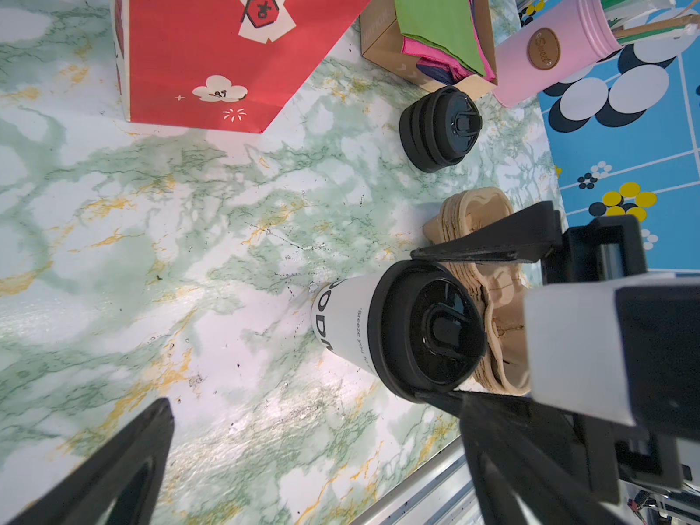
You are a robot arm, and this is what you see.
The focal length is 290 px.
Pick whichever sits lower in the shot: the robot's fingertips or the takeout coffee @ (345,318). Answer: The robot's fingertips
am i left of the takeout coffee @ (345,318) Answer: Yes
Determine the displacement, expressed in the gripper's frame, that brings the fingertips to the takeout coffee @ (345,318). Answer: 2.4 centimeters to the right, then 4.8 centimeters down, then 10.0 centimeters forward
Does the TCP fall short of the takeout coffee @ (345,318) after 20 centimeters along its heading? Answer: No
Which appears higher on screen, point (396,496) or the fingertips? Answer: The fingertips
